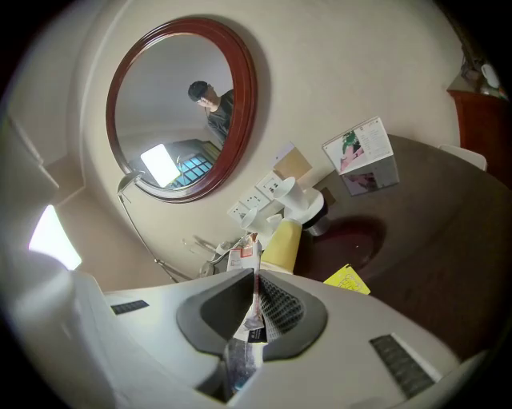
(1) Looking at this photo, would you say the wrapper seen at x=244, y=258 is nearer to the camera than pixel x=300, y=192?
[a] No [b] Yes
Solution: b
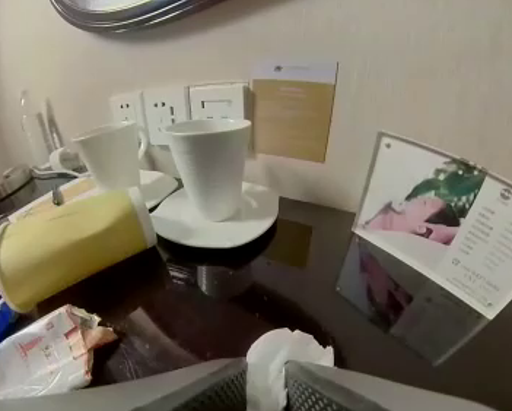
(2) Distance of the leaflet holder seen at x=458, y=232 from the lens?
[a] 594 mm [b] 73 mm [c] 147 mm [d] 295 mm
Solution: c
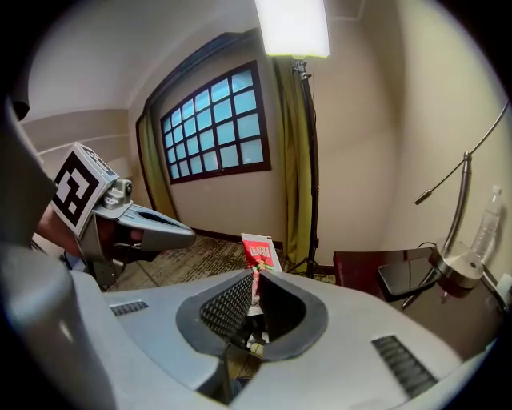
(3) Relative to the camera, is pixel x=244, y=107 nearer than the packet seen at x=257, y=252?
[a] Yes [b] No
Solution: b
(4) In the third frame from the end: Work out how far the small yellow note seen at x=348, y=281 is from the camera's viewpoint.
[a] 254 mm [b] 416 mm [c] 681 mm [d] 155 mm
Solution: d
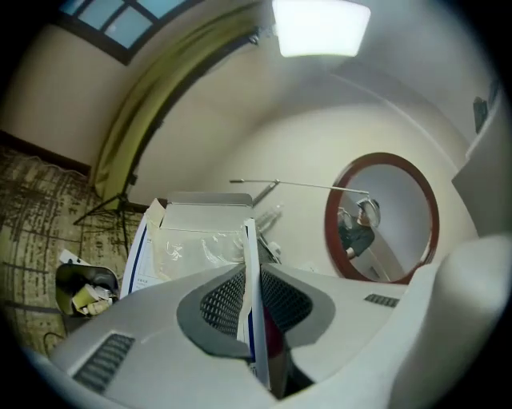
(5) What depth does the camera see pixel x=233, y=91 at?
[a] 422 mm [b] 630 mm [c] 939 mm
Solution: b
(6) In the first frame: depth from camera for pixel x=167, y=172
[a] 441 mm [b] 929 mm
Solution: a
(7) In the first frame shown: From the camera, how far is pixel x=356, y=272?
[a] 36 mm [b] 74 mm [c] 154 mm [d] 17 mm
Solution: c
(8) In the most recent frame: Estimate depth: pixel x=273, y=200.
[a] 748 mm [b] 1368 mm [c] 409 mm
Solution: a
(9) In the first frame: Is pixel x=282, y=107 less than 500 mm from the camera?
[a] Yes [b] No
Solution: a
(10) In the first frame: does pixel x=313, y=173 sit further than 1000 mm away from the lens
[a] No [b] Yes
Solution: a
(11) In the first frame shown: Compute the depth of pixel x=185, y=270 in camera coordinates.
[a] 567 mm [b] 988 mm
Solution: b
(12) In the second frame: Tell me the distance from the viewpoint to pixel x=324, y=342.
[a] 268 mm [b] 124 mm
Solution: b
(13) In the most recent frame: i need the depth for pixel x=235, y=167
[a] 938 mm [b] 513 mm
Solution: a
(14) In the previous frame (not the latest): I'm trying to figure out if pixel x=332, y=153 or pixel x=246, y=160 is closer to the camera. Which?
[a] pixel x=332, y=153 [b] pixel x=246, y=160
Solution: a
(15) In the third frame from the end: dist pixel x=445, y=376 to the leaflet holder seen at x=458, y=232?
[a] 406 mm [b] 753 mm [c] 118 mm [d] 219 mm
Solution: c
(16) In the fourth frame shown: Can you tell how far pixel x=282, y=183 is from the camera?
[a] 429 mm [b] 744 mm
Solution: b
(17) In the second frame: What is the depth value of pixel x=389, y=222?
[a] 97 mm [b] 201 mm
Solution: b
